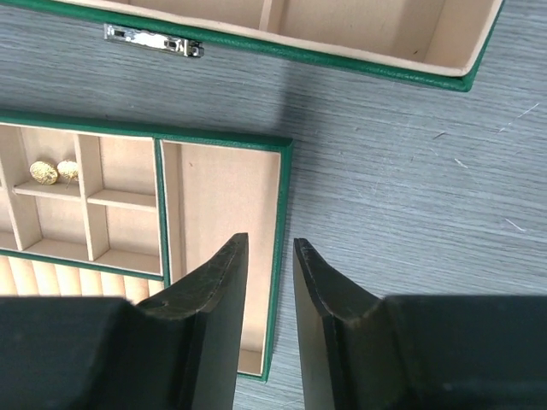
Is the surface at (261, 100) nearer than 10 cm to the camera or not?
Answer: no
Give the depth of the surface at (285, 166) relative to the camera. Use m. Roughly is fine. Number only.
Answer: 0.17
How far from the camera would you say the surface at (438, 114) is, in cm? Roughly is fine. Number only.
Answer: 17
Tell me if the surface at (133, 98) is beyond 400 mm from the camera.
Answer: no
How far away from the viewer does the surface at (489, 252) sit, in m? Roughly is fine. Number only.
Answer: 0.19
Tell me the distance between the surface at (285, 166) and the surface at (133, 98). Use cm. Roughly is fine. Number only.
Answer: 10
